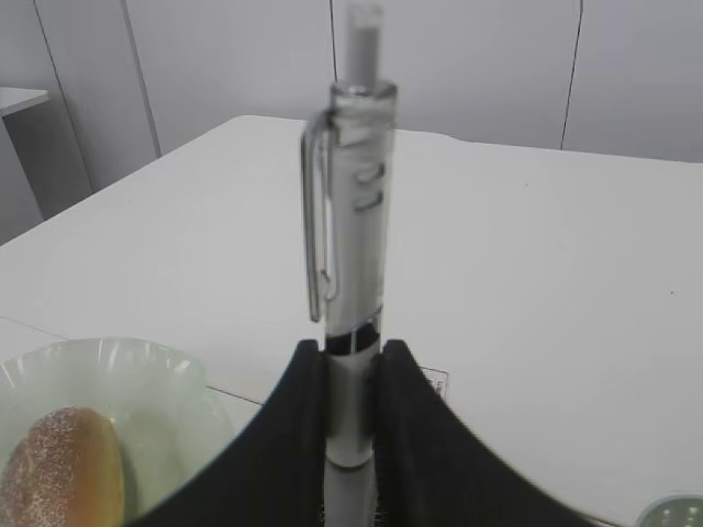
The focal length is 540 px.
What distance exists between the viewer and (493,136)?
3.134ft

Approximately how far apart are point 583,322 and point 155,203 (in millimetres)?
564

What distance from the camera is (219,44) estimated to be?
107.2 centimetres

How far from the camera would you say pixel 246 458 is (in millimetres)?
75

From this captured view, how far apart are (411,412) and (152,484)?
332 millimetres

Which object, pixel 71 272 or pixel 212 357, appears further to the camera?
pixel 71 272

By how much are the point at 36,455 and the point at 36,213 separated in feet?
4.019

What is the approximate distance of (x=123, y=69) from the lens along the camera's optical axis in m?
1.240

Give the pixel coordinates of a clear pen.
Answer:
(357,220)

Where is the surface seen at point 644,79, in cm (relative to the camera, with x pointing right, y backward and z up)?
(43.7, -81.7, 24.5)

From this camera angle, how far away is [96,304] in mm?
547

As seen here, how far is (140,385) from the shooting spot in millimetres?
403

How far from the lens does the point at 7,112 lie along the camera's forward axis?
1.328 metres

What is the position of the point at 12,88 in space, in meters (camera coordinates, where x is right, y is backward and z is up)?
(-0.929, -1.480, 0.421)

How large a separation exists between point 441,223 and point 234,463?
0.587 m

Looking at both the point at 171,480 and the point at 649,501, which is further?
the point at 171,480

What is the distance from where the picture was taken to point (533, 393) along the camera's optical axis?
0.407 m

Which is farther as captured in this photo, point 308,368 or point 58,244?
point 58,244
